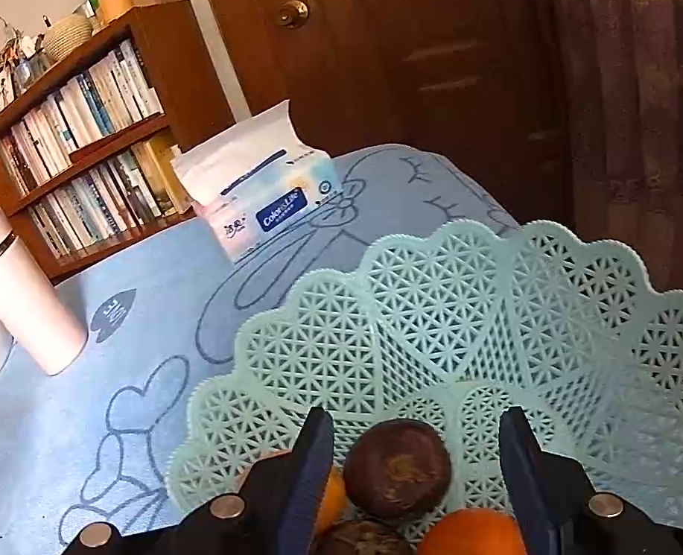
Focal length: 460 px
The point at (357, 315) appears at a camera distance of 23 centimetres.
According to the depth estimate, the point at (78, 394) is 33 centimetres from the camera.
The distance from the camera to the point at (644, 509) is 12 centimetres.
